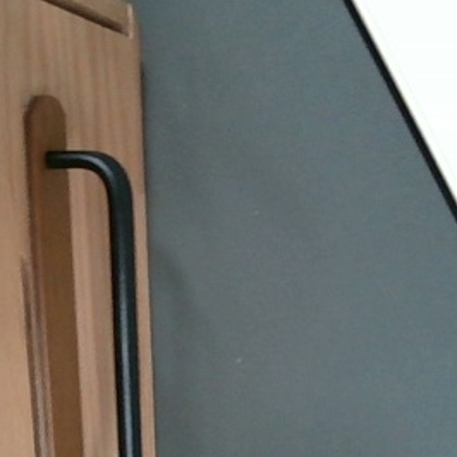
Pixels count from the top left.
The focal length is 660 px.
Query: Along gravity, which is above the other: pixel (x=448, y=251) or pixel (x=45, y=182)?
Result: Pixel (x=45, y=182)
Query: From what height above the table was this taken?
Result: 37.6 centimeters
